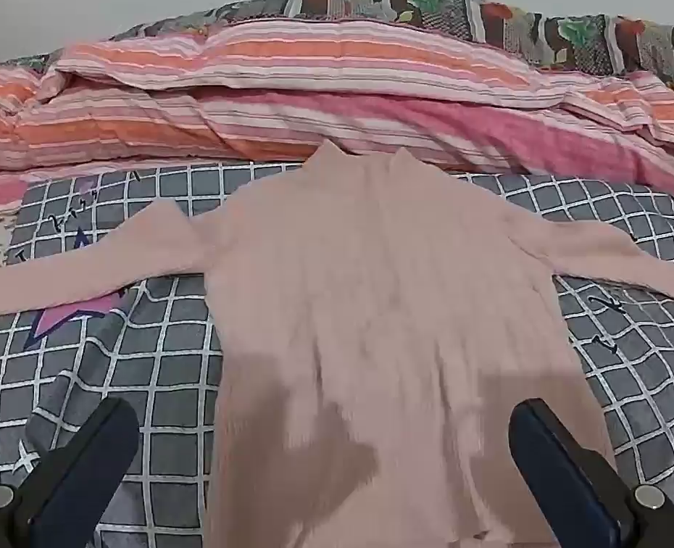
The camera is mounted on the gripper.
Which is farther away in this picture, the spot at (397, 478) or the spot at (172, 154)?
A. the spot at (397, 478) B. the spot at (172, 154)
B
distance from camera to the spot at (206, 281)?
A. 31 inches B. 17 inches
B
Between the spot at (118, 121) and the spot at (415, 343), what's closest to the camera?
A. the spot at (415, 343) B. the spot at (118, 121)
A
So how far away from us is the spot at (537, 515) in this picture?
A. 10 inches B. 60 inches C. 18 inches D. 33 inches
A
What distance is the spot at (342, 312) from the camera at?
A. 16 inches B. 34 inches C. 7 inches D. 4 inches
A
